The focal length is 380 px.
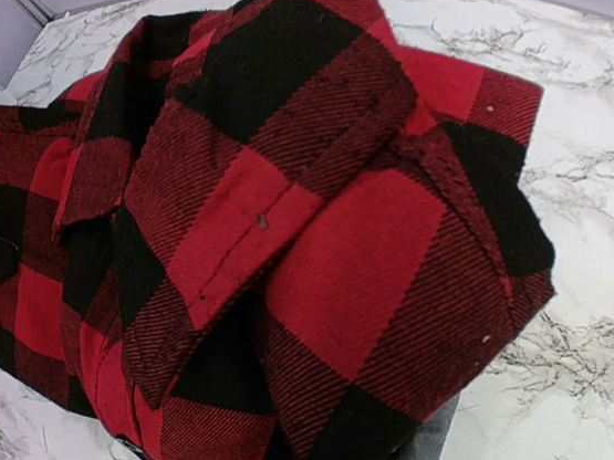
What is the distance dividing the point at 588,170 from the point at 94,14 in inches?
27.66

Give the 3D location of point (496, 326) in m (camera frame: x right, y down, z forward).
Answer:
(0.035, 0.018, 0.063)

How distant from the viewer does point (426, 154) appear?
0.236 ft

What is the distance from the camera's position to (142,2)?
464 mm

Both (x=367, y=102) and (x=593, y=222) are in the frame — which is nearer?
(x=367, y=102)

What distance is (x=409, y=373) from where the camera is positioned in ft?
0.210

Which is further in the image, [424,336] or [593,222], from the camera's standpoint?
[593,222]

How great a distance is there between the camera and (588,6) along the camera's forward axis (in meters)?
0.301

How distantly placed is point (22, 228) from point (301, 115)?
0.154 metres

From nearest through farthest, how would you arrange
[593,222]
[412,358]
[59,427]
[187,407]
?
[412,358], [187,407], [593,222], [59,427]

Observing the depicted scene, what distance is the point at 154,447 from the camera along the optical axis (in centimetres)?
10.6

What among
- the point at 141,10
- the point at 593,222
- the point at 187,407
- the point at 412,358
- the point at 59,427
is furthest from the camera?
the point at 141,10

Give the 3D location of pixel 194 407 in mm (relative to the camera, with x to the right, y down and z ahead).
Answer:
(-32, 50, 97)

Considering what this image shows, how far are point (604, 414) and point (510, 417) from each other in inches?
3.10

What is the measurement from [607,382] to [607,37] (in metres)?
0.346

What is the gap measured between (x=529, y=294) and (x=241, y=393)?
0.075m

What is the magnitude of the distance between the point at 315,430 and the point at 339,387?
0.011 m

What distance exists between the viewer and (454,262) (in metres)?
0.066

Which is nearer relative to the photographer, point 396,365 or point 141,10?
point 396,365

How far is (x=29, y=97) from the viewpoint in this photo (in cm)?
46.6

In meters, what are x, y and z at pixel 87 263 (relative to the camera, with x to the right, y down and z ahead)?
(-0.085, 0.013, 0.132)

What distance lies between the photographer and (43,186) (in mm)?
149

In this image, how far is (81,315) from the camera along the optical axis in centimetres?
13.0
